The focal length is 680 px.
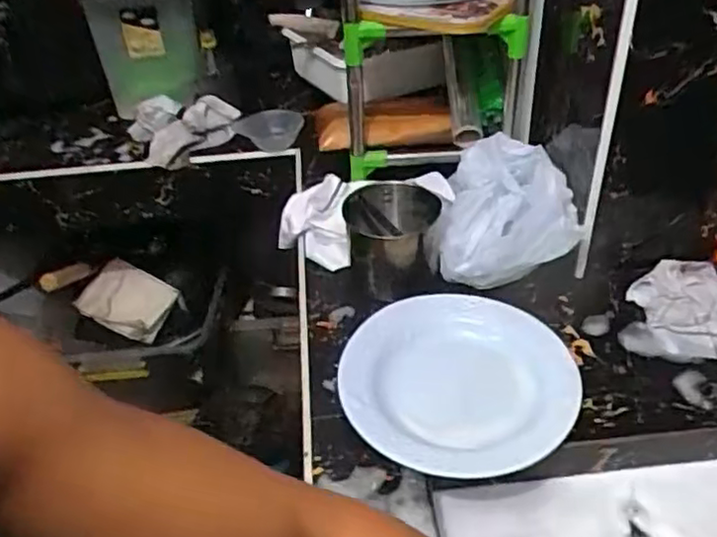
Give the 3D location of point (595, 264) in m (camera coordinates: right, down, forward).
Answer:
(0.314, -0.006, 0.898)

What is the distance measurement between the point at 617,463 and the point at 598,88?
1.524 feet

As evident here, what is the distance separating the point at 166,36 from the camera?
3.961 feet

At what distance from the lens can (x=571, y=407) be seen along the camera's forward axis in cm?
69.5

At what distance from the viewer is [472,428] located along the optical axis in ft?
2.318

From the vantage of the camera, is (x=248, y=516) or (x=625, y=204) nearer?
(x=248, y=516)

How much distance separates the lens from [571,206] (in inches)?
33.98

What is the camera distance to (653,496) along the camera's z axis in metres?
0.715

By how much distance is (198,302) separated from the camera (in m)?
1.623

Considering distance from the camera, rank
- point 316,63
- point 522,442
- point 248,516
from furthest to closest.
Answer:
point 316,63
point 522,442
point 248,516

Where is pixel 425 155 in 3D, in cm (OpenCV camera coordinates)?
(10.0, -16.9, 101.1)

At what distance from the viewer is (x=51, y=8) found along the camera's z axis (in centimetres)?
122.1

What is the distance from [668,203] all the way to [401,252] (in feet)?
1.119

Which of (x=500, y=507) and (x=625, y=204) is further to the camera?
(x=625, y=204)

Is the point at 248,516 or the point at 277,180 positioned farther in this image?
the point at 277,180

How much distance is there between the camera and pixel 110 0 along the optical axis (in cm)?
118.6

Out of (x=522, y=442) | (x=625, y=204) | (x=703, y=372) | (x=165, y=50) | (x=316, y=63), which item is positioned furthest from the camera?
(x=165, y=50)

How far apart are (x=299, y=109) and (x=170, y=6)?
28.4cm

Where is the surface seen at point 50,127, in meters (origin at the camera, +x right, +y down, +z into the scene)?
(-0.594, -0.272, 1.308)

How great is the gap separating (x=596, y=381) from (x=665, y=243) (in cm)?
22.9

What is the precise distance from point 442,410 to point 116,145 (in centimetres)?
83.2

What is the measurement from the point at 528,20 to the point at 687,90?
214 millimetres

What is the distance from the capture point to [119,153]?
1232mm
